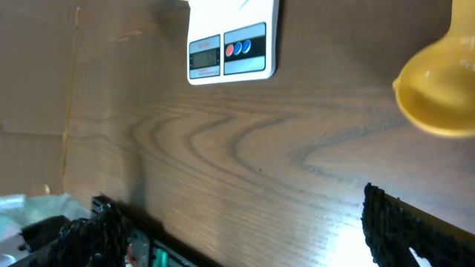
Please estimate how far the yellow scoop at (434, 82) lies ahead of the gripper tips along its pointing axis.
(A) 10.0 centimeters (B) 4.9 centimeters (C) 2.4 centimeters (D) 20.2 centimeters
A
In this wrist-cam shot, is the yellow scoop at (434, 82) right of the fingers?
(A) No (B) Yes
B
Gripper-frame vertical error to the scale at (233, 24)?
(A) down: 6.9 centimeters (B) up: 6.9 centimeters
B
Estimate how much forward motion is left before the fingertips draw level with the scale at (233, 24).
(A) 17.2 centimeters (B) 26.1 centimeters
B
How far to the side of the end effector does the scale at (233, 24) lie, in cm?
left: 0.4 centimeters
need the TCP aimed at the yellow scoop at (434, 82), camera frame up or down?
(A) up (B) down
A
